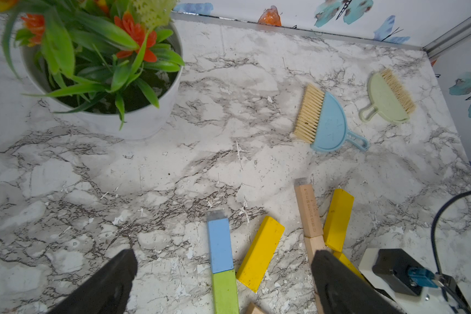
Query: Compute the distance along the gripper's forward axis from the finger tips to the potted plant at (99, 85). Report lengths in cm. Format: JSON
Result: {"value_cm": 7.1}
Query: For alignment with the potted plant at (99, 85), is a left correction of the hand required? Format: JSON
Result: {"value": true}
